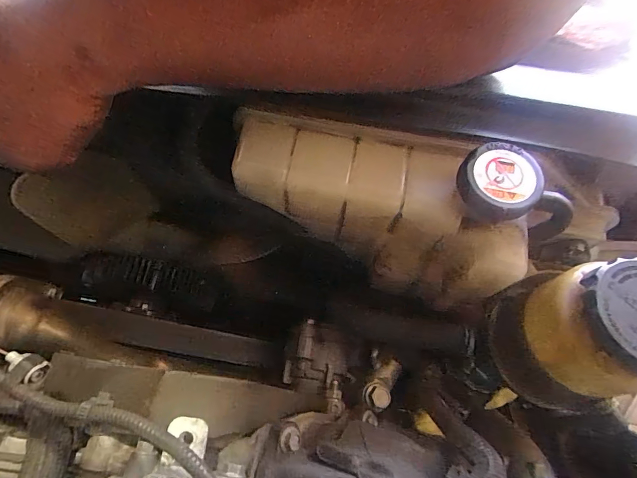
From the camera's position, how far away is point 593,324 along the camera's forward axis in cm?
22.6

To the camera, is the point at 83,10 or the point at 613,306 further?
the point at 613,306

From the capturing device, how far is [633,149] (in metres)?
0.278

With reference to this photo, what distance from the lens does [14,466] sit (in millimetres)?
277

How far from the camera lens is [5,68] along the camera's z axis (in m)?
0.201

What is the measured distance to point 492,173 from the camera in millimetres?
240

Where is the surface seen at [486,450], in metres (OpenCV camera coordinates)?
(0.106, 0.134, 0.249)

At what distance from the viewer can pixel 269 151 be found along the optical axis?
272 millimetres

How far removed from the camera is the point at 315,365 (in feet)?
1.275

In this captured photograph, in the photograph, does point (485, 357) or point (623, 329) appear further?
point (485, 357)

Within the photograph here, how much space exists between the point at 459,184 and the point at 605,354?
127 mm

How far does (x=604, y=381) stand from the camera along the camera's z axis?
0.233 metres

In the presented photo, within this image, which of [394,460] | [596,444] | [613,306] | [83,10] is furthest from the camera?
[596,444]

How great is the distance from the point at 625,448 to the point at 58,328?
1.731ft

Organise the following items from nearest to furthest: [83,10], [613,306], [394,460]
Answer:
[83,10], [613,306], [394,460]

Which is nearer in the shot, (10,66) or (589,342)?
(10,66)

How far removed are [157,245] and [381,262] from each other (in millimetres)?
270

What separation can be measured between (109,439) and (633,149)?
419 mm

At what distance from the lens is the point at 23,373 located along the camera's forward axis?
0.227 m

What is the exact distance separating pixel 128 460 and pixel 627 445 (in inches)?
16.97

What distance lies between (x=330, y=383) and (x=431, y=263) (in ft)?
0.512

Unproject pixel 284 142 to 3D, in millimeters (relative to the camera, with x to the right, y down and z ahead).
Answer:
(-23, -66, 275)

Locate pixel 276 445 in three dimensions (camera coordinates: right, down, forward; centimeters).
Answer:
(-2.6, 12.9, 24.7)
